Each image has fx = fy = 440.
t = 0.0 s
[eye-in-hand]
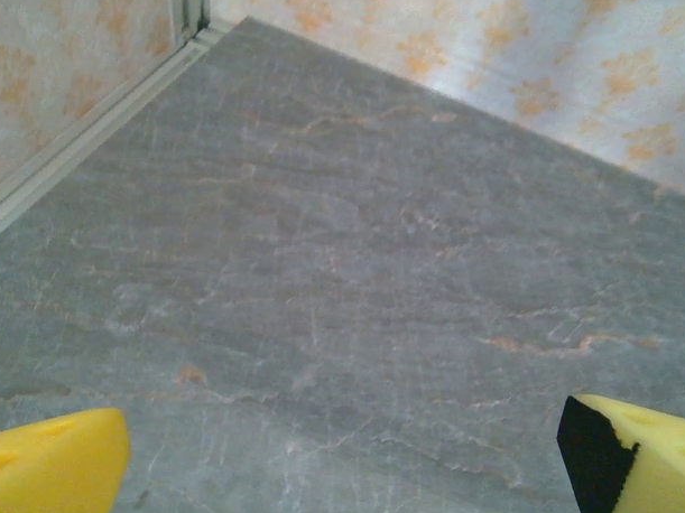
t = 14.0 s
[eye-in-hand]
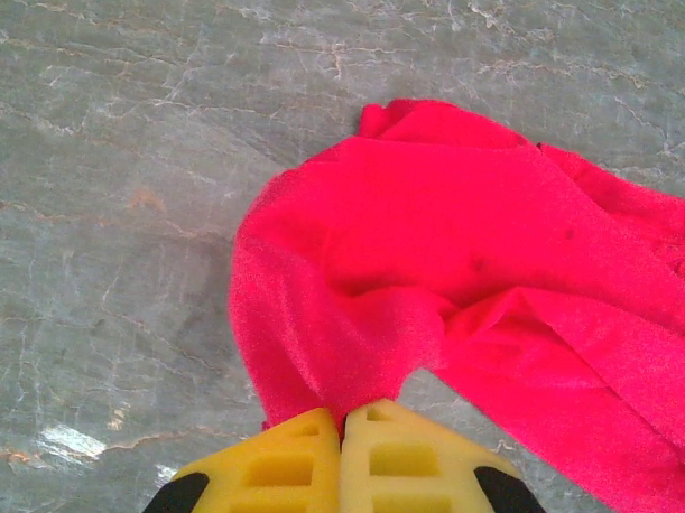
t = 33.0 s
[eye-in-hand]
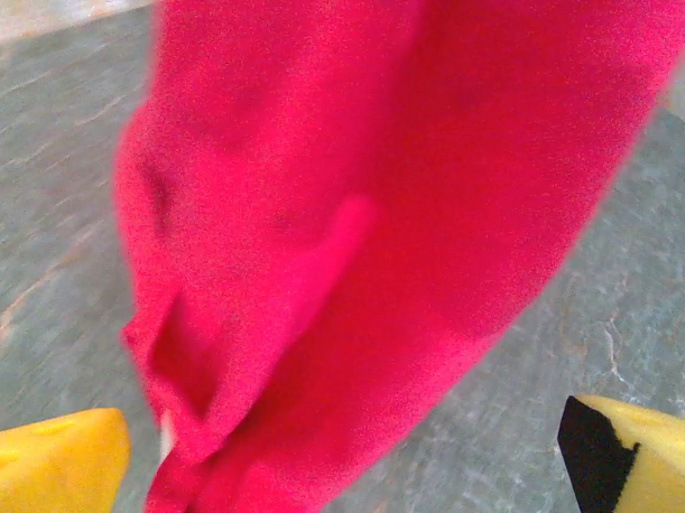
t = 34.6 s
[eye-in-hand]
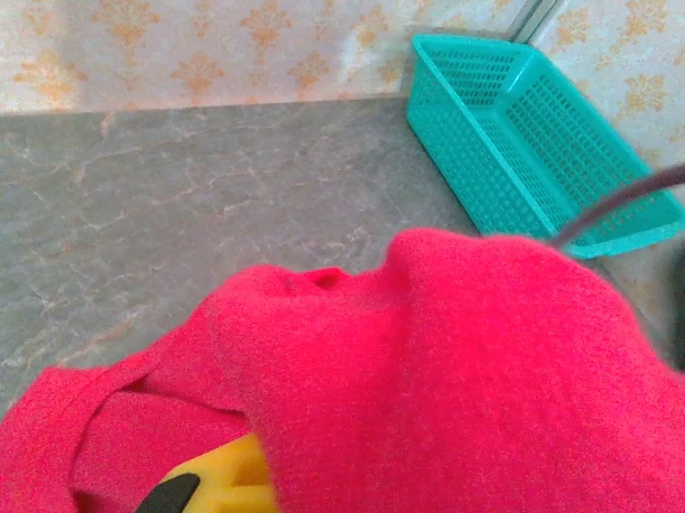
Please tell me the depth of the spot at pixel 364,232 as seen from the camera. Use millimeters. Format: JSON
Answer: {"estimate_mm": 489}
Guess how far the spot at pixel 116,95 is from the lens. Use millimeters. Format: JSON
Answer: {"estimate_mm": 457}
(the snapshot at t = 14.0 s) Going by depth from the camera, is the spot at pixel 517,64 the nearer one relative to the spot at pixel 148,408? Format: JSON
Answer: {"estimate": false}
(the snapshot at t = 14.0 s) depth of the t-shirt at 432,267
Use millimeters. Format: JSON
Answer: {"estimate_mm": 272}
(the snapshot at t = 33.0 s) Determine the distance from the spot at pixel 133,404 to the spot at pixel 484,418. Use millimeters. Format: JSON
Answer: {"estimate_mm": 223}
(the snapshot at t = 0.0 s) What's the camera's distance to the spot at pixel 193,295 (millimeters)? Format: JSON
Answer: {"estimate_mm": 315}
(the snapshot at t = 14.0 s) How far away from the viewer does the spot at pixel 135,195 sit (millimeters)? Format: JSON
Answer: {"estimate_mm": 238}
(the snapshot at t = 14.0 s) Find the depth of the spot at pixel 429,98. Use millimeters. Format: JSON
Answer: {"estimate_mm": 280}
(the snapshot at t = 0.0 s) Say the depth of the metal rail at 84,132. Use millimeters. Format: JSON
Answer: {"estimate_mm": 393}
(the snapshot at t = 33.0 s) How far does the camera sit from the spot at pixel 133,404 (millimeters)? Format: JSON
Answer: {"estimate_mm": 264}
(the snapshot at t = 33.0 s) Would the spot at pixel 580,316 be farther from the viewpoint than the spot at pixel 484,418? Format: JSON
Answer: {"estimate": true}
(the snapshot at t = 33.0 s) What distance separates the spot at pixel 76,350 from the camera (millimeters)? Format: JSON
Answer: {"estimate_mm": 276}
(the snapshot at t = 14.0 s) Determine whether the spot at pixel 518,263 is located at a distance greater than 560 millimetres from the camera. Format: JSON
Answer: {"estimate": false}
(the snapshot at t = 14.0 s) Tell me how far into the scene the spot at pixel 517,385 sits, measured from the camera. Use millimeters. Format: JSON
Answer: {"estimate_mm": 285}
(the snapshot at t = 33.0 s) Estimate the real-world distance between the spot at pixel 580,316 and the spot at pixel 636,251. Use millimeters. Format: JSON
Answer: {"estimate_mm": 99}
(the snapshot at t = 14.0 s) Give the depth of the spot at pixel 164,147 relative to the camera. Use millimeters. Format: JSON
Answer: {"estimate_mm": 242}
